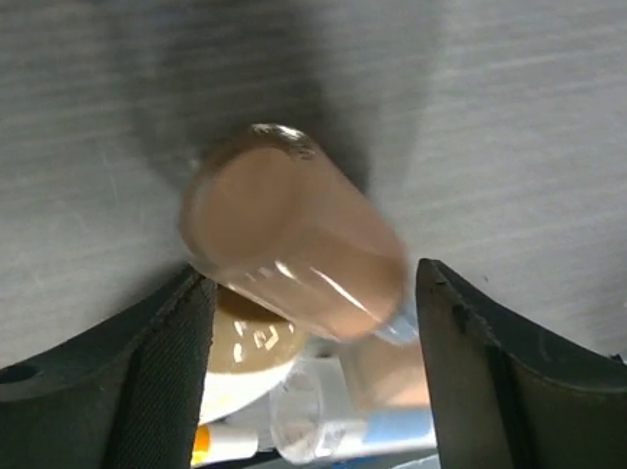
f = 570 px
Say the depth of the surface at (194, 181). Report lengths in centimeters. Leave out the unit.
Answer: 13.4
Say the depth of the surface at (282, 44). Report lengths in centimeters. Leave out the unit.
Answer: 11.2
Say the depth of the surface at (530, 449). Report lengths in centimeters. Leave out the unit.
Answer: 7.2
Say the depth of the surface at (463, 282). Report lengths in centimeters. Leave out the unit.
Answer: 12.4
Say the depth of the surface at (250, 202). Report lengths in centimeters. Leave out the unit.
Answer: 12.1
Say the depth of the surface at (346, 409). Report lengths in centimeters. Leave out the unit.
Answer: 23.0
